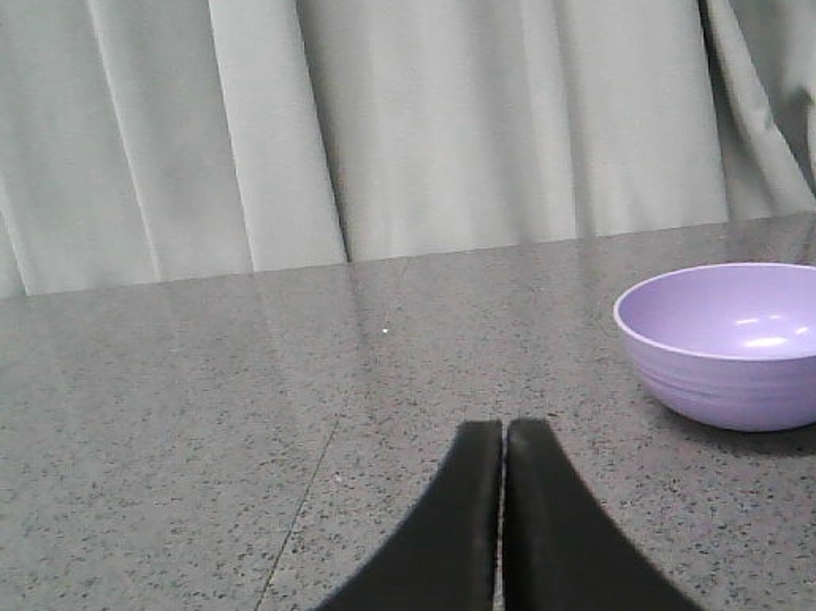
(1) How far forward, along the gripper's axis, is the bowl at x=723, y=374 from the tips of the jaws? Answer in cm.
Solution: Along the tool axis, the bowl at x=723, y=374 sits beyond the tool tip by 21.6 centimetres.
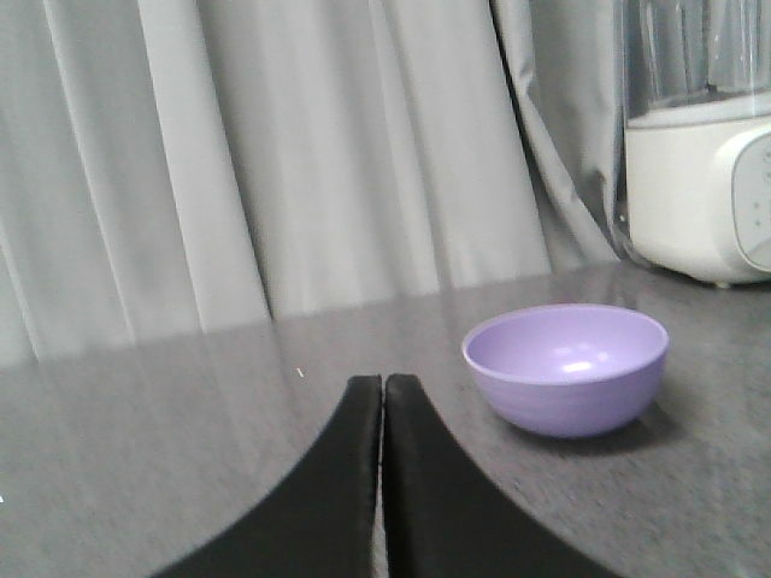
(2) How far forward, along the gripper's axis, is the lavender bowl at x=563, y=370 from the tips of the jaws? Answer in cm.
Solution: Along the tool axis, the lavender bowl at x=563, y=370 sits beyond the tool tip by 31.0 centimetres.
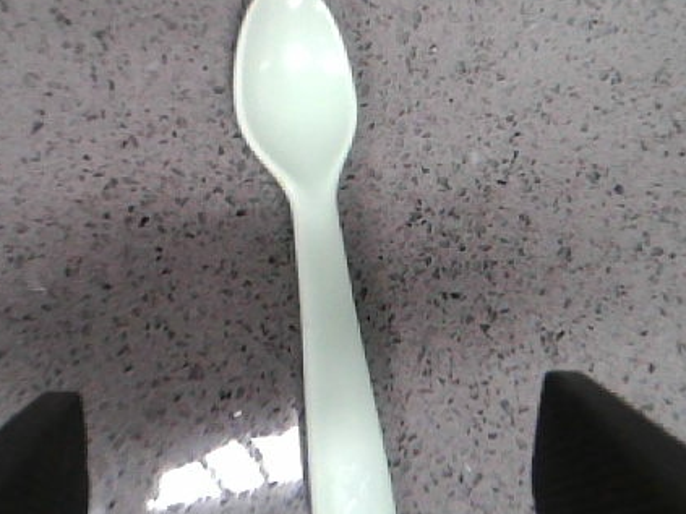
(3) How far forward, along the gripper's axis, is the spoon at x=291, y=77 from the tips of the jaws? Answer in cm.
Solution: Along the tool axis, the spoon at x=291, y=77 sits beyond the tool tip by 11.1 centimetres.
